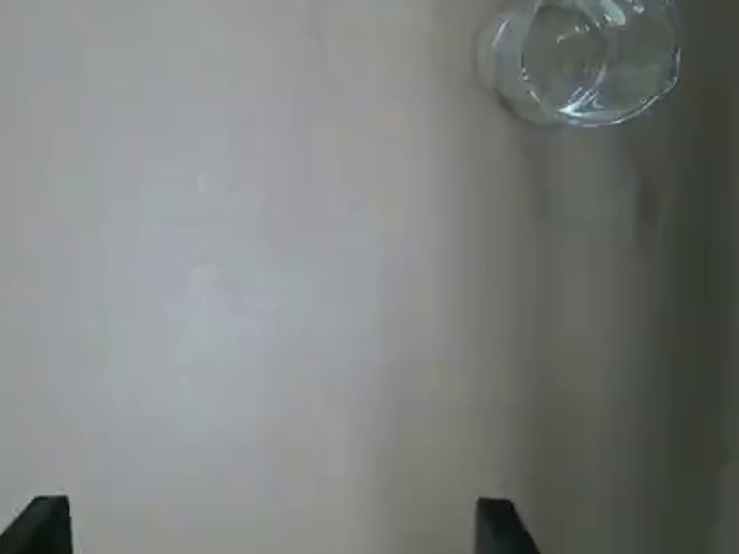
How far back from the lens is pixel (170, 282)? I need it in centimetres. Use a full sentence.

The estimated depth of pixel (170, 282) from the camera is 56.4 centimetres.

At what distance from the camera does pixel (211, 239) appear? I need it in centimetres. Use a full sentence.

Along the camera's viewing axis, pixel (211, 239) is 55.6 centimetres out.

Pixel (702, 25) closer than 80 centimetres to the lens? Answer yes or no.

yes

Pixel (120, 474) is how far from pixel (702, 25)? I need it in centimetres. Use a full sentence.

The real-world distance between pixel (702, 25) and pixel (120, 474) is approximately 59.9 centimetres.

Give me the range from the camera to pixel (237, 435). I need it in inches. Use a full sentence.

The camera is separated from pixel (237, 435) by 23.6 inches.

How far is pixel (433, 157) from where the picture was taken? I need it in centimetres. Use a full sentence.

Pixel (433, 157) is at a depth of 54.5 centimetres.

